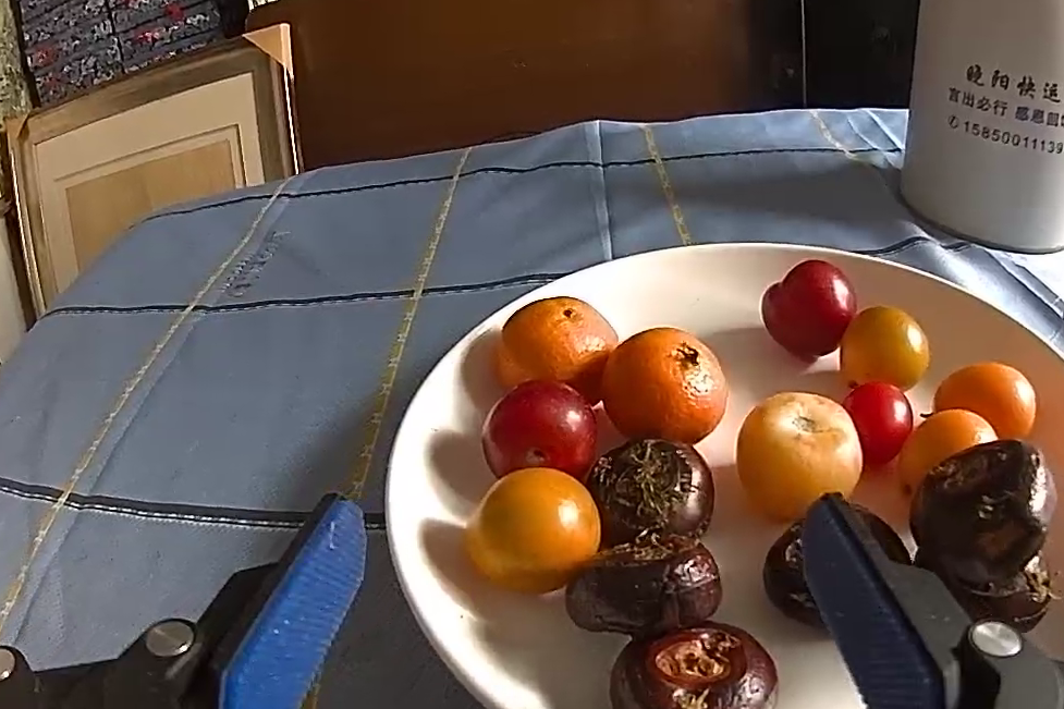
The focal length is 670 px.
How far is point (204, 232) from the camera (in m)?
0.47
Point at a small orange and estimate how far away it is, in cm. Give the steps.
Location: (660, 377)
Opposite edges: (603, 386), (725, 386)
Apparent size = 725 − 603 = 122 px
True size ≈ 4.2 cm
Depth = focal length × true size / apparent size = 670 × 4.2 / 122 = 23.1 cm
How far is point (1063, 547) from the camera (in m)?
0.17
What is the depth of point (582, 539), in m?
0.18
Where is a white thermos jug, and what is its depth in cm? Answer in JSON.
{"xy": [1012, 13], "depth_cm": 30.1}
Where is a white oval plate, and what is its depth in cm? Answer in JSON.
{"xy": [515, 652], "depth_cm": 16.6}
